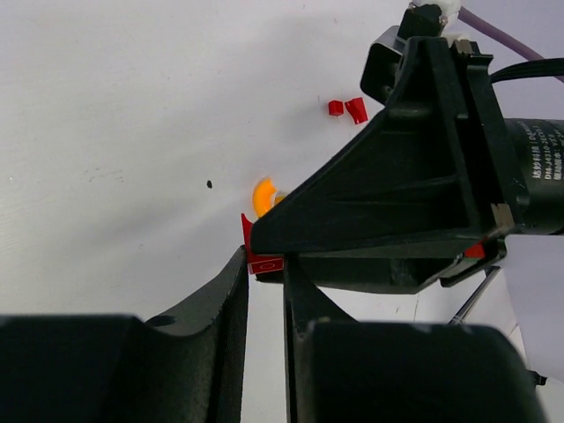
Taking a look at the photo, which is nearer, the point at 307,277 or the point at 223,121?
the point at 307,277

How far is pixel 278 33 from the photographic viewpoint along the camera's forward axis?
396mm

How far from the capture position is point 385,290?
0.554 feet

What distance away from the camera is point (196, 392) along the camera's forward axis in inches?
2.36

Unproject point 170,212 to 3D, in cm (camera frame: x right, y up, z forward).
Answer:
(-9.8, 0.1, 30.8)

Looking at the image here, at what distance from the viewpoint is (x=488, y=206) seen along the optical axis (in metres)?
0.122

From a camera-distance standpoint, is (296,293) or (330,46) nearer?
(296,293)

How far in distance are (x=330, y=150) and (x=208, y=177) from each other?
170 millimetres

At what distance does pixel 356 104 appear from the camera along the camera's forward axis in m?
0.444

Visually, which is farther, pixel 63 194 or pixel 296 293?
pixel 63 194

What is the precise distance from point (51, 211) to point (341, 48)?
39.0 centimetres

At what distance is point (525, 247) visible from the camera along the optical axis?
63.0 centimetres

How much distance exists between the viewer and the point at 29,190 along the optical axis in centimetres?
24.7

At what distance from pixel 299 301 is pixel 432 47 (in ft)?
0.422

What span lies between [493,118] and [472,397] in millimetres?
137

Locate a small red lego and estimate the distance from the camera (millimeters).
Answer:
(263, 257), 136 millimeters

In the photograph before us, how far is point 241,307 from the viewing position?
0.336 ft

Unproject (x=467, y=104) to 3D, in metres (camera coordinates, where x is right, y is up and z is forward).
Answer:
(0.078, 0.046, 0.144)
